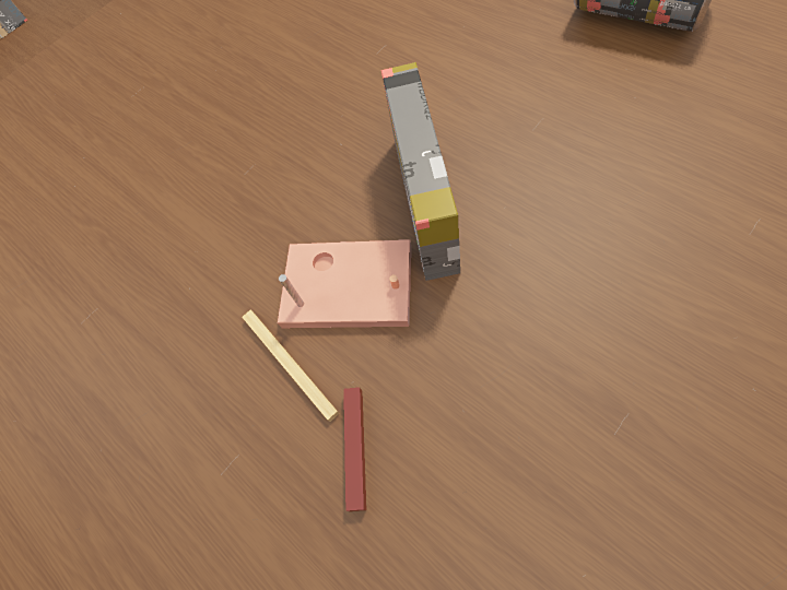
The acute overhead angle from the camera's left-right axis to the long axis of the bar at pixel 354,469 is 86 deg.
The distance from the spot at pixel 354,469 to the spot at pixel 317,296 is 0.126 m.
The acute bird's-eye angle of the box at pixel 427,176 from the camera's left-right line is 81 deg.
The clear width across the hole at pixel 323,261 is 0.016 m.
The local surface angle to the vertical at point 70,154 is 90 deg.
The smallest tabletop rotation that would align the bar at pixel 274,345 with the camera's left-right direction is 48 deg.
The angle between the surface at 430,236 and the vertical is 0 deg.
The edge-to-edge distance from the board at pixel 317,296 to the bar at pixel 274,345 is 0.008 m.
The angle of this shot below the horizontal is 62 deg.
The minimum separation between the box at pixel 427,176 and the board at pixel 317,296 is 0.005 m.
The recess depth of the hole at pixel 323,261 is 0.006 m.
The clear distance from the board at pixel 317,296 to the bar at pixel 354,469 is 0.047 m.
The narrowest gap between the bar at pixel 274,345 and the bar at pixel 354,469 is 0.005 m.
